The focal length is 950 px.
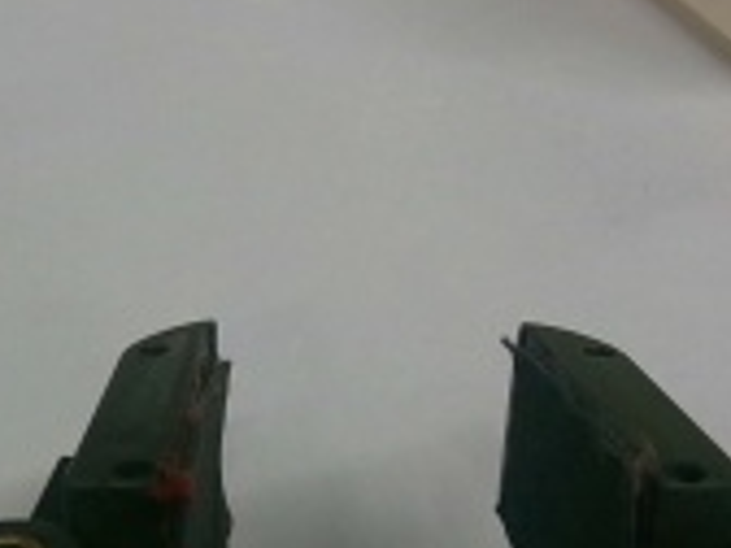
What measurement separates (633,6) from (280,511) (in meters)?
0.17

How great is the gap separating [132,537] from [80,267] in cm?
10.4

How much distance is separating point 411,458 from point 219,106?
9.5 cm

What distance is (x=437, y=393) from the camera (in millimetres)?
156

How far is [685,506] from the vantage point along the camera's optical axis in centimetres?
7.4

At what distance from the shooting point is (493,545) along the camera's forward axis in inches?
5.43

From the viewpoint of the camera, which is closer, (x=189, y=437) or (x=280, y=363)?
(x=189, y=437)

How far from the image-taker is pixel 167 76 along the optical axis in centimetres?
21.0

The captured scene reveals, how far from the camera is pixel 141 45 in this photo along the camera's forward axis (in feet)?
0.71

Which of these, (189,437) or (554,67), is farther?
(554,67)

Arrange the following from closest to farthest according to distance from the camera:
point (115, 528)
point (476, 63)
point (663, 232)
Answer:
point (115, 528), point (663, 232), point (476, 63)

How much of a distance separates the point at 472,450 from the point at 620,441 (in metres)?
0.07

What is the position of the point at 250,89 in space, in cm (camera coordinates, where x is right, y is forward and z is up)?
(-2.6, 21.0, 4.0)

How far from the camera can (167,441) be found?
0.08 meters

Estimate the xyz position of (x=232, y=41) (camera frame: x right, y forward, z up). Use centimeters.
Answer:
(-3.1, 22.1, 5.3)

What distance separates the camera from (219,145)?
195 millimetres

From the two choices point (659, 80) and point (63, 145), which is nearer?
point (63, 145)

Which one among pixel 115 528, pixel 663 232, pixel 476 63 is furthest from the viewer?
pixel 476 63

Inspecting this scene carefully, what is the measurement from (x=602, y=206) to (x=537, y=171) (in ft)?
0.05

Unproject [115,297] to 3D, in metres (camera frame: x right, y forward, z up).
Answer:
(-0.044, 0.164, -0.004)

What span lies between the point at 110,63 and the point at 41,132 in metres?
0.03

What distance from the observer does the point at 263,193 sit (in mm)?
186

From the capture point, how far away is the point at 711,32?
0.24 meters
